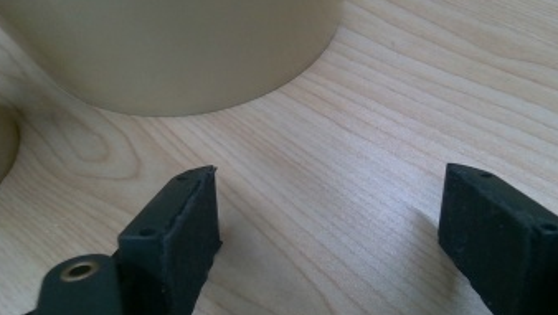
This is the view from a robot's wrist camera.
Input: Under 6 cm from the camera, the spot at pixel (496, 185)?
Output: no
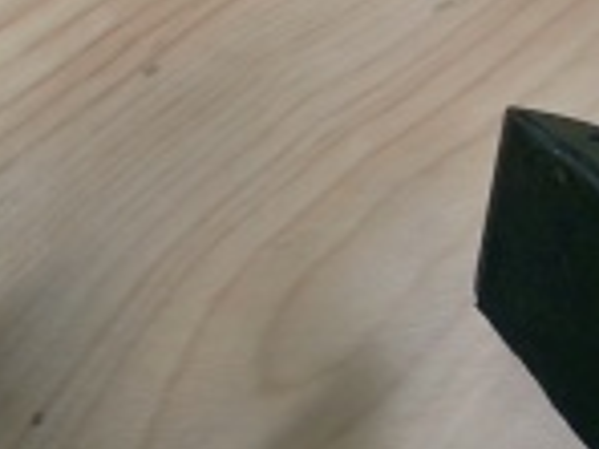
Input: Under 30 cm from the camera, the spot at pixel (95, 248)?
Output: yes
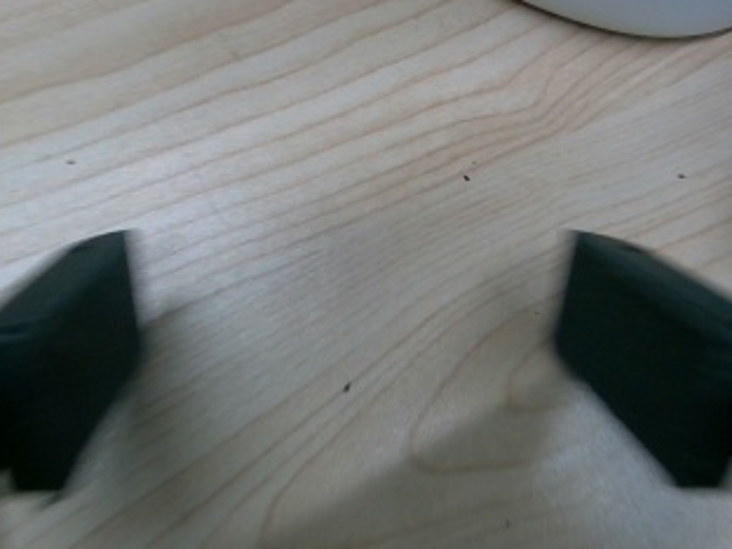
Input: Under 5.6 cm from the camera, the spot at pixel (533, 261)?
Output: no
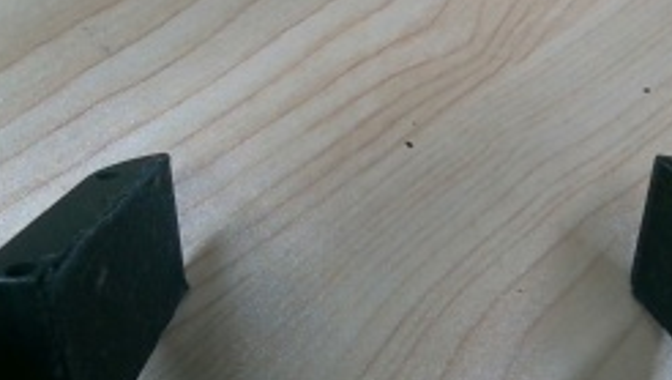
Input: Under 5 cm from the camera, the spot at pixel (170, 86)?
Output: no
